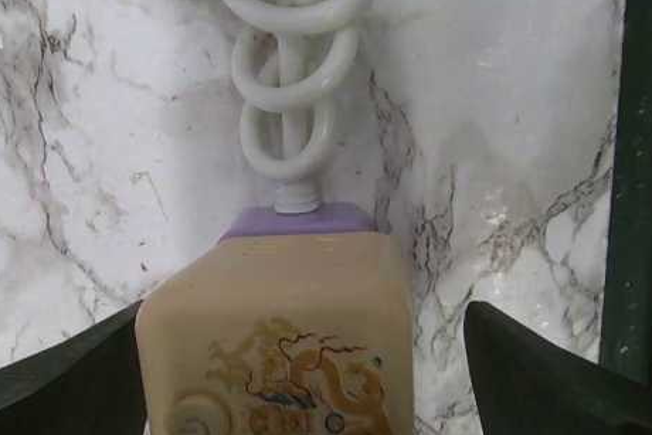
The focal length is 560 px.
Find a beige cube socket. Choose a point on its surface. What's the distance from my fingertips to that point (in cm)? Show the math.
Where the fingertips would meet: at (312, 312), depth ≈ 14.9 cm
Beige cube socket: at (274, 345), depth ≈ 10.8 cm
Forward = object depth - fingertip depth = 10.8 - 14.9 = -4.1 cm
Right of the fingertips ≈ -0.6 cm
Down from the fingertips ≈ 0.1 cm
Total distance = √(forward² + right² + down²) = √((-4.1)² + (-0.6)² + 0.1²) = 4.1 cm
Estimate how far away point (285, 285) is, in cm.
10.9
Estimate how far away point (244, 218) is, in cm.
19.3
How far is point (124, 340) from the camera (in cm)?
12.2
